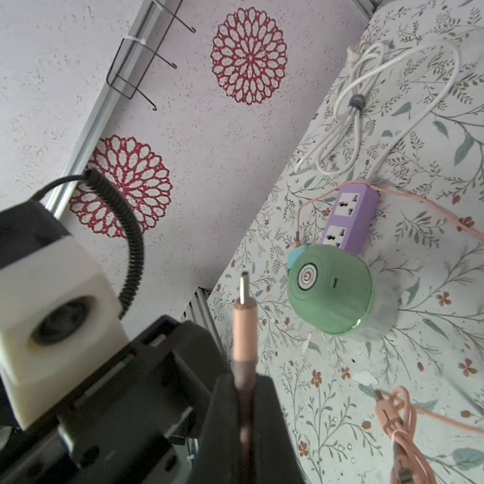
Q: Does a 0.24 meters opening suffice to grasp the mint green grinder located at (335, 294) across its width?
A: yes
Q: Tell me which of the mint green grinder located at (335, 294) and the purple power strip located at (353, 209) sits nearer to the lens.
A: the mint green grinder
